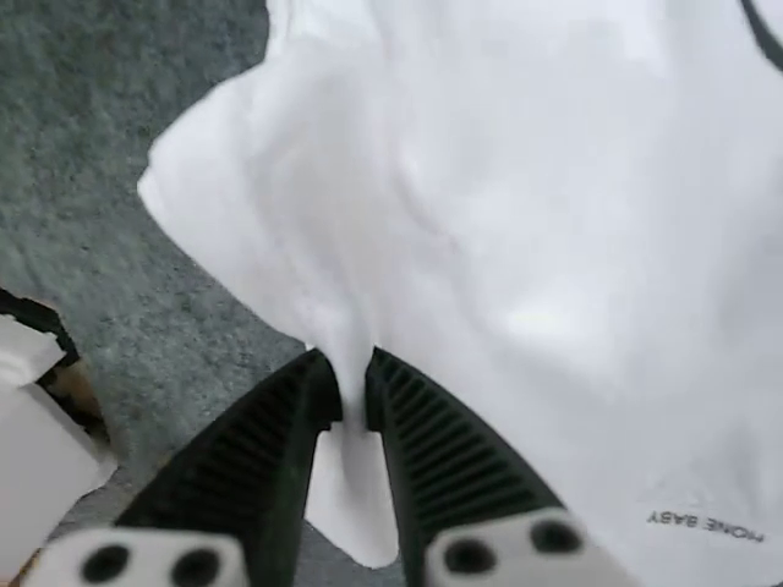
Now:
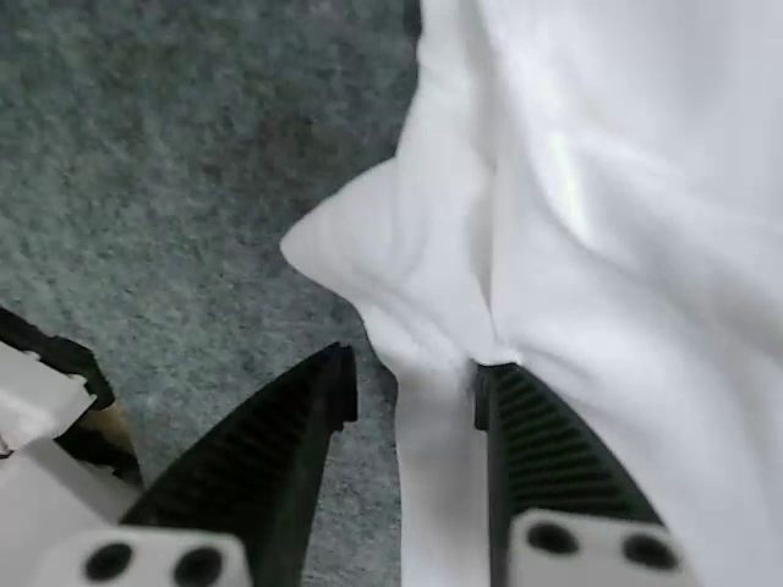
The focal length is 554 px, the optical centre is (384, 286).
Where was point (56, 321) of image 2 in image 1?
[26, 284]
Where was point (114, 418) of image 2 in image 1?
[80, 373]
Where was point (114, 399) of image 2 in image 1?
[78, 355]
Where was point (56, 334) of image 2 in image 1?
[25, 296]
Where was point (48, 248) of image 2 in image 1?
[19, 218]
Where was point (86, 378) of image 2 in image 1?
[56, 334]
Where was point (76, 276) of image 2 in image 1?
[42, 241]
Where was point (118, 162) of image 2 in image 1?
[71, 133]
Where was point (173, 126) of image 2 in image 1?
[112, 98]
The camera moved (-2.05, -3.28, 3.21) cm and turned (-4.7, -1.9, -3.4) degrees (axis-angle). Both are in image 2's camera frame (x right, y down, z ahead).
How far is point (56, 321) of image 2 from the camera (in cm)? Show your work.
Match in image 1: (26, 284)
Lens distortion: small
Corrected for the turn = (26, 284) rotated by (4.7, 1.9, 3.4) degrees = (52, 219)
Parallax in y = 219 - 321 = -102 px
Pixels from centre = 219 - 286 = -67 px
Depth = (focal length × move down - pixels from centre × move ahead) / parallax = (554 × (-3.28) - (-67) × 3.21) / (-102) = (-1817.12 - (-215.07)) / (-102) = -1602.05 / (-102) = 15.7 cm
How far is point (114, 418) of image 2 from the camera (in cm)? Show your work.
Match in image 1: (80, 373)
Lens distortion: small
Corrected for the turn = (80, 373) rotated by (4.7, 1.9, 3.4) degrees = (103, 309)
Parallax in y = 309 - 418 = -109 px
Pixels from centre = 309 - 286 = 23 px
Depth = (focal length × move down - pixels from centre × move ahead) / parallax = (554 × (-3.28) - 23 × 3.21) / (-109) = (-1817.12 - 73.83) / (-109) = -1890.95 / (-109) = 17.3 cm
